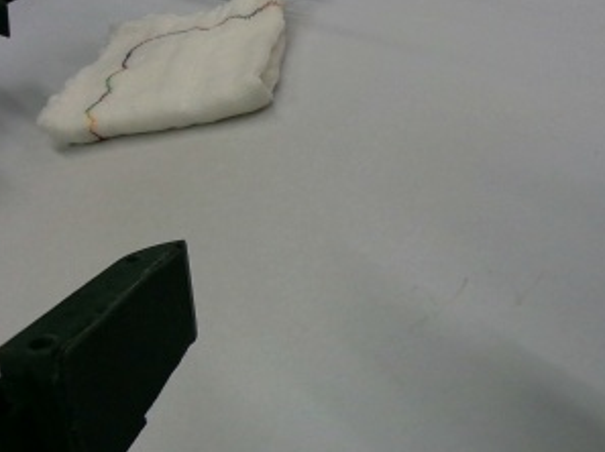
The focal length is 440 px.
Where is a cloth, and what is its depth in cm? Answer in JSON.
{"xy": [180, 72], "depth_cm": 26.1}
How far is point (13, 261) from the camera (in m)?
0.21
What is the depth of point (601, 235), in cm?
15.2
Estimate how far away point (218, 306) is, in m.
0.17
